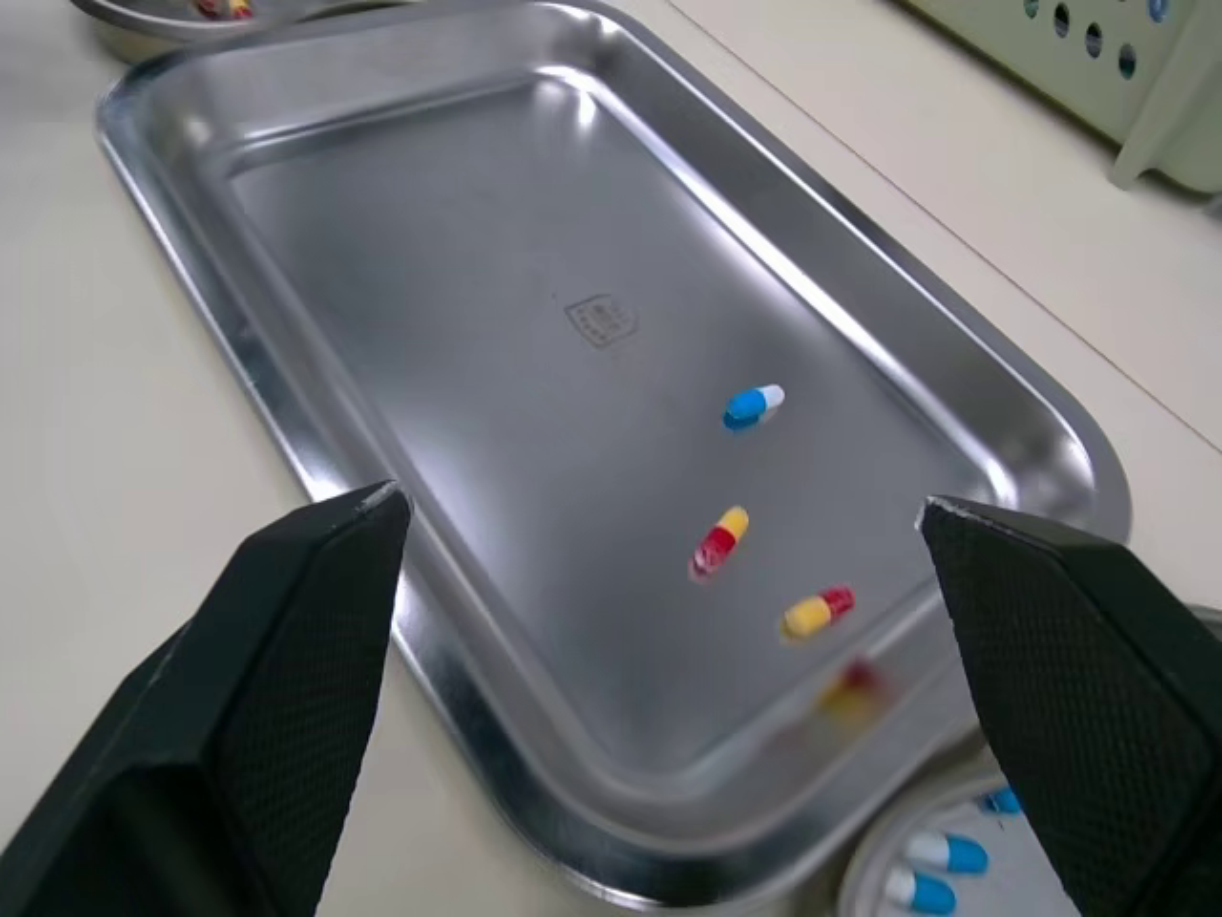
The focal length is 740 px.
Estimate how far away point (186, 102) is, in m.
0.248
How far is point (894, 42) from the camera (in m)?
0.408
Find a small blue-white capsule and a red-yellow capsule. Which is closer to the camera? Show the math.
Small blue-white capsule: at (909, 889), depth ≈ 16.2 cm
Red-yellow capsule: at (728, 533), depth ≈ 20.4 cm
Comparison: 16.2 < 20.4
Closer to the camera: small blue-white capsule
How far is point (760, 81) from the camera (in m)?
0.358
